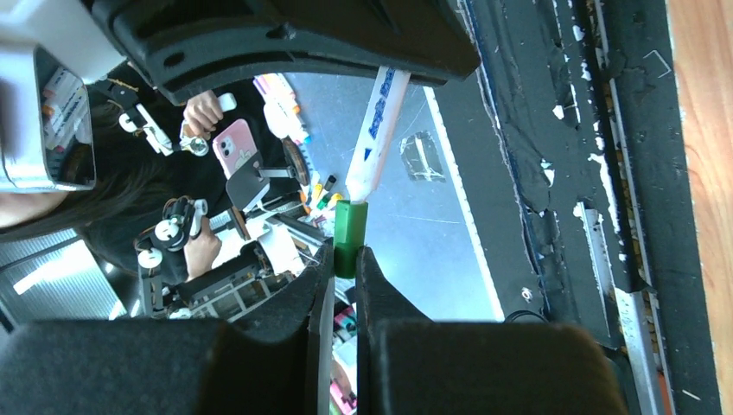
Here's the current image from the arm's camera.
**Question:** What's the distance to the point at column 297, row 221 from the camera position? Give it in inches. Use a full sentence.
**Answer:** The distance between the lens and the point at column 297, row 221 is 33.0 in.

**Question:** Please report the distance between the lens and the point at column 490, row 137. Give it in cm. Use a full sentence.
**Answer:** The range from the camera to the point at column 490, row 137 is 25.9 cm.

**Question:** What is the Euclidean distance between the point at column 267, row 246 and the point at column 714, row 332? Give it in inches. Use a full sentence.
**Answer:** The vector from the point at column 267, row 246 to the point at column 714, row 332 has a length of 34.3 in.

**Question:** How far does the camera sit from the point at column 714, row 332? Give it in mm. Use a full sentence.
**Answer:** Relative to the camera, the point at column 714, row 332 sits at a depth of 190 mm.

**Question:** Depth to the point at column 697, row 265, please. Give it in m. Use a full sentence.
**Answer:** The distance from the camera to the point at column 697, row 265 is 0.191 m.

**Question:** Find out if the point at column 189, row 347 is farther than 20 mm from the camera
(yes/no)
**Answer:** yes

